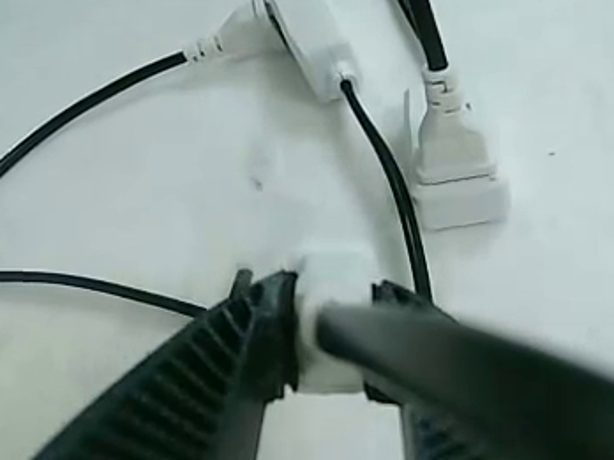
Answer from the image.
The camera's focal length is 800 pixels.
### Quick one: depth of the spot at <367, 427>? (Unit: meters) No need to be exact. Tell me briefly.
Looking through the camera, the spot at <367, 427> is about 0.23 meters away.

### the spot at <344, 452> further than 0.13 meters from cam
Yes.

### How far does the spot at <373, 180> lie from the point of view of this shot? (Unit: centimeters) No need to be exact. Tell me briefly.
The distance from the camera to the spot at <373, 180> is 27 centimeters.

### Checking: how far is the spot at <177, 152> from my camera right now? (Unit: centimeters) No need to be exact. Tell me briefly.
The distance from the camera to the spot at <177, 152> is 30 centimeters.

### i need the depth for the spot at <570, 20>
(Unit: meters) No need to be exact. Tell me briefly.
The spot at <570, 20> appears at a camera distance of 0.28 meters.

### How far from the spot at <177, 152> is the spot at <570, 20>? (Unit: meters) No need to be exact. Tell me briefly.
distance from the spot at <570, 20> to the spot at <177, 152> is roughly 0.15 meters

